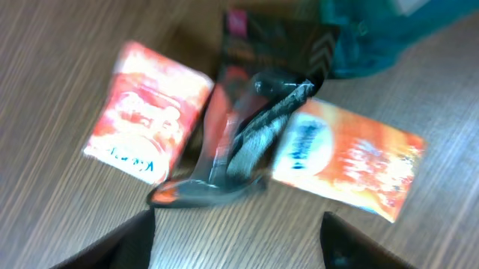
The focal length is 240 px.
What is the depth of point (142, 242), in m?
0.083
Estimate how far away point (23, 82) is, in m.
0.179
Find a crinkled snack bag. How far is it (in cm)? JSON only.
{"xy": [160, 90], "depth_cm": 14.0}
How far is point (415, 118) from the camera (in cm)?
16.1
